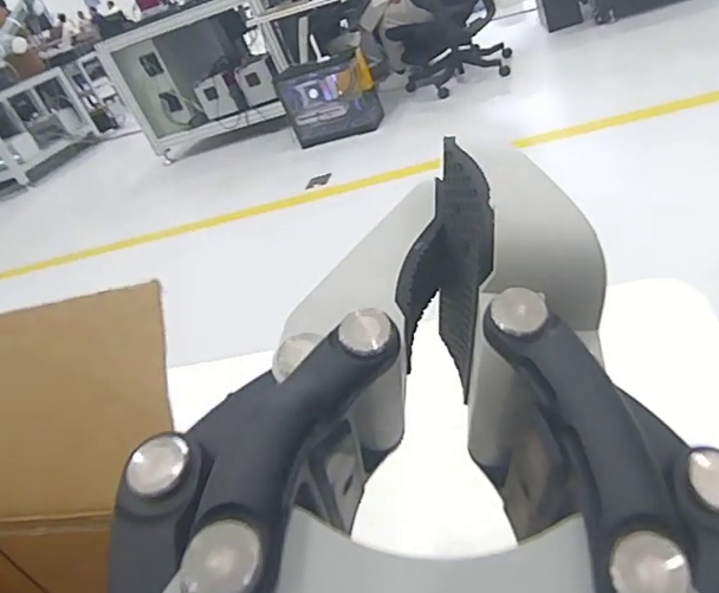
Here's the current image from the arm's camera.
camera range to the point at (57,174) (metres): 4.55
the point at (598,176)-to-point at (583,95) depth gap (metres): 0.54
3D dist the point at (544,117) to the point at (169,412) (metres): 2.37
